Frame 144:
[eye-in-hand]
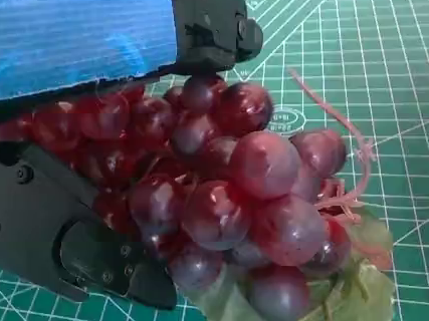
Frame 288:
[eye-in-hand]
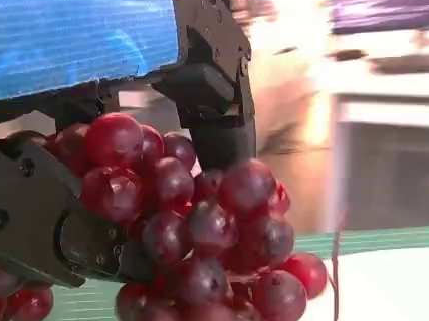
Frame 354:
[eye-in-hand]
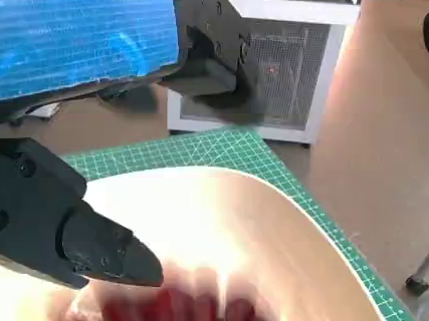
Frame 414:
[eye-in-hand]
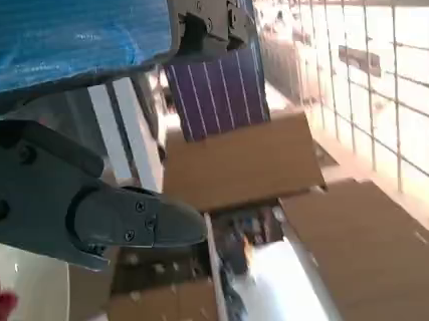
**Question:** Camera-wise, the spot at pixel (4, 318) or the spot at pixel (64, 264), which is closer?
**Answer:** spot at pixel (4, 318)

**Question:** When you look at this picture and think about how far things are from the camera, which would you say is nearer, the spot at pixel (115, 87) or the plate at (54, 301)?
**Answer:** plate at (54, 301)

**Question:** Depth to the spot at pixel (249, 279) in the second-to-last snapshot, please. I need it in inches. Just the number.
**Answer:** 12.0

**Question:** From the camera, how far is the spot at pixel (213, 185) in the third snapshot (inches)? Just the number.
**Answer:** 13.0

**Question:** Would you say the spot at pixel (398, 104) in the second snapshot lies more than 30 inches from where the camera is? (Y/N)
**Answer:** Y

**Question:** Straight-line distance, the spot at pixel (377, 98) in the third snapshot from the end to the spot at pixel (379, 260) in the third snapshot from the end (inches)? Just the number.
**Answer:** 41.8

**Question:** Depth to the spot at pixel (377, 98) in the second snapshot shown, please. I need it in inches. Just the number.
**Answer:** 49.7

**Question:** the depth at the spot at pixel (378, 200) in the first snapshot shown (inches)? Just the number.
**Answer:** 6.0

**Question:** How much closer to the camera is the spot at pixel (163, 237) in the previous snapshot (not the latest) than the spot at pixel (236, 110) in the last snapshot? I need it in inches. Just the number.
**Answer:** 50.2

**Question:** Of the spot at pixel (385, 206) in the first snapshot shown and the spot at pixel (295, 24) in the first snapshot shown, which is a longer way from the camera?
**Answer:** spot at pixel (295, 24) in the first snapshot shown

